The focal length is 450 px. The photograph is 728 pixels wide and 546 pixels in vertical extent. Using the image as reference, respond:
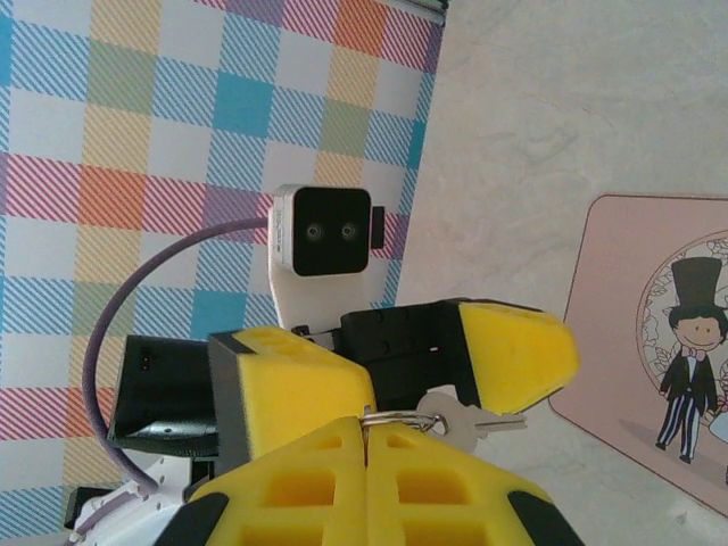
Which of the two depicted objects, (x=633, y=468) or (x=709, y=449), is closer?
(x=709, y=449)

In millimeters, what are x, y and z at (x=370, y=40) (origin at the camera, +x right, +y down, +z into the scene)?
(20, -401, 762)

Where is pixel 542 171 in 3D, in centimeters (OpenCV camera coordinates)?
(20.7, -11.7, 50.4)

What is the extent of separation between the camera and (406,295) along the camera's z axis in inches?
30.13

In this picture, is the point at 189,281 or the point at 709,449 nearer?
the point at 709,449

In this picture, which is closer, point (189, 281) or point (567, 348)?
point (567, 348)

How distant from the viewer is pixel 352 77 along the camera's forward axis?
763 mm

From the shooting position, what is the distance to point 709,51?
35.2cm

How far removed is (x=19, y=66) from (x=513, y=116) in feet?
2.148

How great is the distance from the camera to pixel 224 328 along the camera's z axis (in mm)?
769

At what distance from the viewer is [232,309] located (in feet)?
2.519

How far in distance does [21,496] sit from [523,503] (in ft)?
2.994

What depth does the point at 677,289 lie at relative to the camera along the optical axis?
27.7 centimetres

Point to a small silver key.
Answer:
(456, 419)

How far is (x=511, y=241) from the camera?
0.541m

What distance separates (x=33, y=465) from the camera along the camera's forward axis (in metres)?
0.703

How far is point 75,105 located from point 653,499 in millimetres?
813

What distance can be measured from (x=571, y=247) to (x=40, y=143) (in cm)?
70.3
